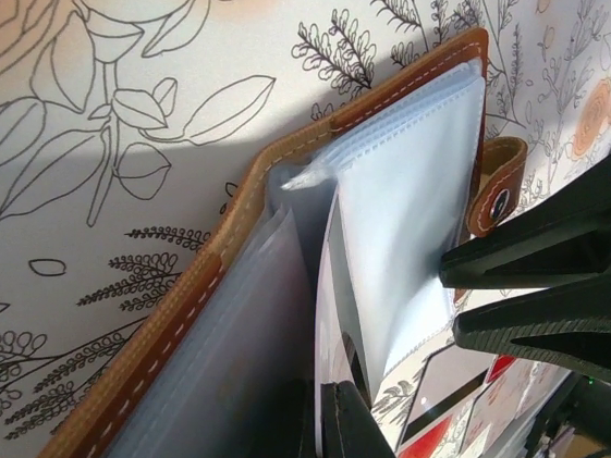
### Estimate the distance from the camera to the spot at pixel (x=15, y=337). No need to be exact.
3 inches

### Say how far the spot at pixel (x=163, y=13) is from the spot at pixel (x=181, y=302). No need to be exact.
2 inches

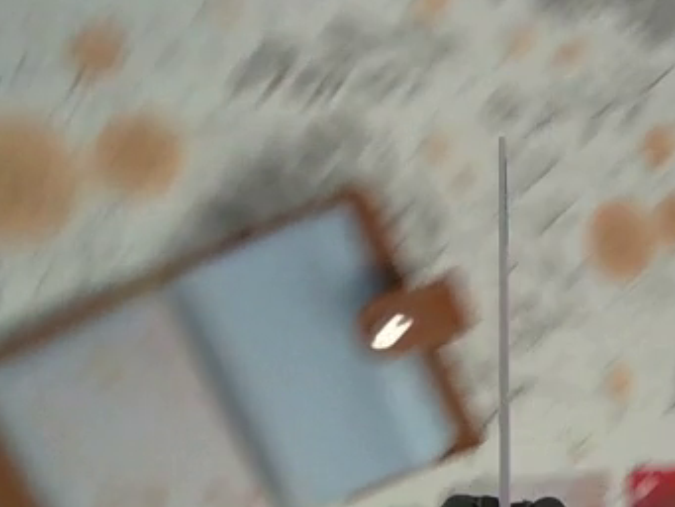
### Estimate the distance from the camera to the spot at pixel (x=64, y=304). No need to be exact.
12 inches

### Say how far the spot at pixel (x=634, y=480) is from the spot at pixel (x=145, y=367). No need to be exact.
9 inches

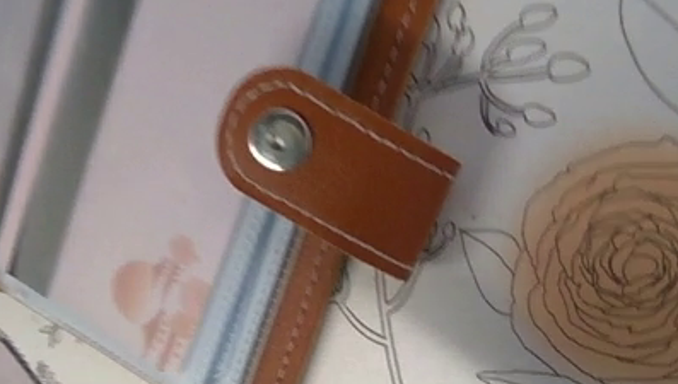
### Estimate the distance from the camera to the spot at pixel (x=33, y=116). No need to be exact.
6 inches

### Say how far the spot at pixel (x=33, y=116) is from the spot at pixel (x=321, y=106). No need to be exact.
3 inches

